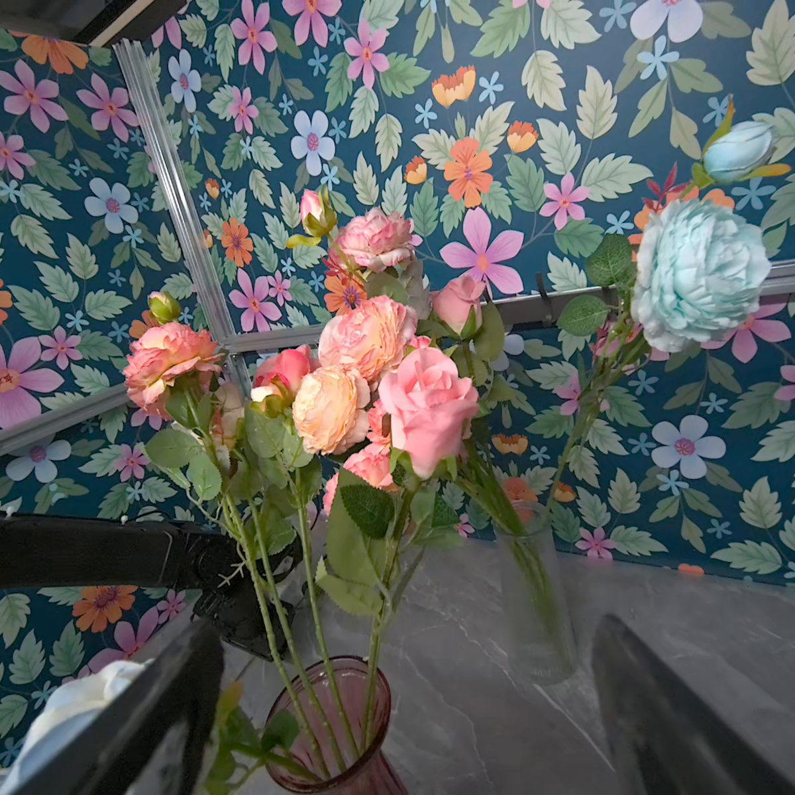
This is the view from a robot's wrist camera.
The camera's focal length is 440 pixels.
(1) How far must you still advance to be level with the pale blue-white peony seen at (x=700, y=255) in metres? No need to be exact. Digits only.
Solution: 0.17
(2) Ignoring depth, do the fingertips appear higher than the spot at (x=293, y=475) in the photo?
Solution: no
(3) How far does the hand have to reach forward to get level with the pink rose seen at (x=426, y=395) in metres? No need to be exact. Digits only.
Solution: 0.13
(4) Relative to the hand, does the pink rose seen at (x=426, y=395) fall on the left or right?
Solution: right
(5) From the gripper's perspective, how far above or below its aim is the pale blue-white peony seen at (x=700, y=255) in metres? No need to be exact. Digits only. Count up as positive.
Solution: 0.04
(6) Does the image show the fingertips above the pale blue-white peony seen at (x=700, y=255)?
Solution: no
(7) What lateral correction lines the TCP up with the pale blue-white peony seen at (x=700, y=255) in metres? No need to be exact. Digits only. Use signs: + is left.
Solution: -0.16
